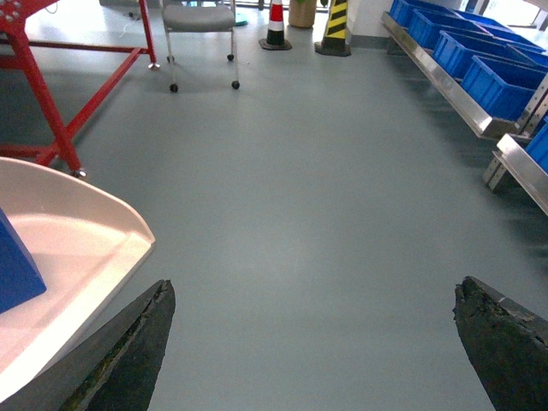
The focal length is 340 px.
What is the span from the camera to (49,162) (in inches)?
50.76

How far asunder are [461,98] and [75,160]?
174.5 centimetres

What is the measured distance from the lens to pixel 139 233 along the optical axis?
29.2 cm

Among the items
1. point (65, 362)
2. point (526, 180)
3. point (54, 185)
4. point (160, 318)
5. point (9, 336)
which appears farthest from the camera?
point (526, 180)

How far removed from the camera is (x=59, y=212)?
289mm

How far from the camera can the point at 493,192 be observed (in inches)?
61.30

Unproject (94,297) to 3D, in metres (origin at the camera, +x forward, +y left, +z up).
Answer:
(0.244, 0.135, -0.061)

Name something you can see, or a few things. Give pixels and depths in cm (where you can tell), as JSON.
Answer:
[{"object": "stainless shelf", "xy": [445, 81], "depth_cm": 177.3}, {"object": "smooth grey floor", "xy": [325, 206]}]

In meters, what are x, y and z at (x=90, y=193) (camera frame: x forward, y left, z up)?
(0.284, 0.160, 0.015)

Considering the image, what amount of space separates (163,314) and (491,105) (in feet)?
5.57

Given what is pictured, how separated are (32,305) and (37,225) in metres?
0.07

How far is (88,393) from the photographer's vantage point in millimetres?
63

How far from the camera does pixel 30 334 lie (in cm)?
23.7

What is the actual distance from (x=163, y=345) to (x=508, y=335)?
0.09 meters

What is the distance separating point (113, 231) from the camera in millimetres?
285

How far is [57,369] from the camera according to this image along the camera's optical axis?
65mm

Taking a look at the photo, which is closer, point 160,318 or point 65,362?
point 65,362

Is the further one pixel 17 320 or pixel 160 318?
pixel 17 320
